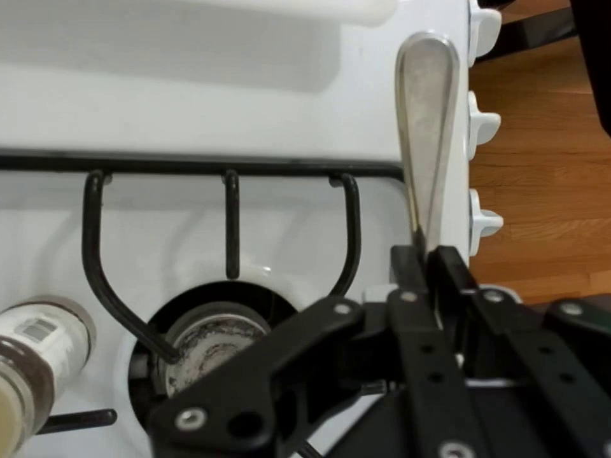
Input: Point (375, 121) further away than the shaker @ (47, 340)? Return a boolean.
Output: True
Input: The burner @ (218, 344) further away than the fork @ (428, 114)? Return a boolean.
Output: True
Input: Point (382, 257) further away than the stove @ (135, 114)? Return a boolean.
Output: True
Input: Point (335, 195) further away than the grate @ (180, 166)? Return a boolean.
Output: True
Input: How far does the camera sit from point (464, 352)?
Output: Roughly 13.2 cm
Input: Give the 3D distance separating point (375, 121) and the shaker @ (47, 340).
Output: Roughly 19.1 cm
